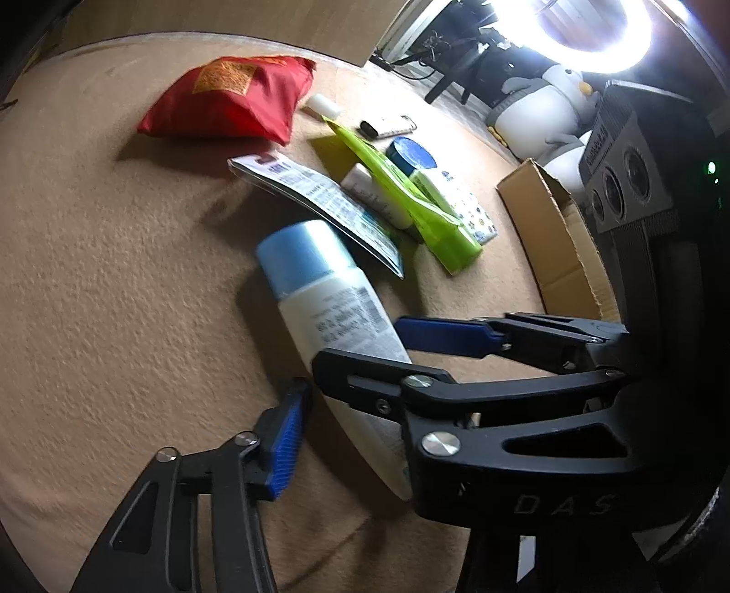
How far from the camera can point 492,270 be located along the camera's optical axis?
0.256 metres

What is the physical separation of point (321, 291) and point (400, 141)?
0.204 metres

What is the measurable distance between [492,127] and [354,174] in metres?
0.528

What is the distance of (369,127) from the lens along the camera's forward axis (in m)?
0.232

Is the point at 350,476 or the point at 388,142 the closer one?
the point at 350,476

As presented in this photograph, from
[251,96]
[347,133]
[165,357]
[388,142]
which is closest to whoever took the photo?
[165,357]

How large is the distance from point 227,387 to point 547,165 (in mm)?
621

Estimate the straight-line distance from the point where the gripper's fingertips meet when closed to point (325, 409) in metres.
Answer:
0.026

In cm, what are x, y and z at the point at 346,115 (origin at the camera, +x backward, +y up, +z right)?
(-23.7, 19.8, -2.0)

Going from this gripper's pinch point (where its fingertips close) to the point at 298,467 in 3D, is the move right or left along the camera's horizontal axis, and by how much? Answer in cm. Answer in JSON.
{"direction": "left", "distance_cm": 3.3}

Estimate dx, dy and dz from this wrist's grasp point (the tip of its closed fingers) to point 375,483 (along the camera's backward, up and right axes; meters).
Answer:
(-0.001, -0.059, 0.005)

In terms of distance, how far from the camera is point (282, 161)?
0.162 metres

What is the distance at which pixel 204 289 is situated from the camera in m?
0.125

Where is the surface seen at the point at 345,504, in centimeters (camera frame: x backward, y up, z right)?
(-12.0, -10.1, -1.1)

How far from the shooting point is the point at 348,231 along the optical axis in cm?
15.2

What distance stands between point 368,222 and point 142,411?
16.9 centimetres

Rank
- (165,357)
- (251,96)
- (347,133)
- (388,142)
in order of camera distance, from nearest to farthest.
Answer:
(165,357), (251,96), (347,133), (388,142)

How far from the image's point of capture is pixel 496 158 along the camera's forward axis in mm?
411

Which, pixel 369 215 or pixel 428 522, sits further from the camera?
pixel 369 215

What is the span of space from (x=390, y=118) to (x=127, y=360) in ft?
1.029

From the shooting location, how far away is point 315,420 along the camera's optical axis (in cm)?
13.0

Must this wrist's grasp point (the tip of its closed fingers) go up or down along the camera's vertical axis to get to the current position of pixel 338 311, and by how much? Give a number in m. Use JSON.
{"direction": "up", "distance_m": 0.034}

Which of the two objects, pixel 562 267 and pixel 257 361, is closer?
pixel 257 361

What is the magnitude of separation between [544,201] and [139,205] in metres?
0.395

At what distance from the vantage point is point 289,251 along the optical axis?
119 mm

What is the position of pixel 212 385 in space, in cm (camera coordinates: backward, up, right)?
(-11.3, -3.5, -7.1)

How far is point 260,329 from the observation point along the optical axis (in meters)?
0.134
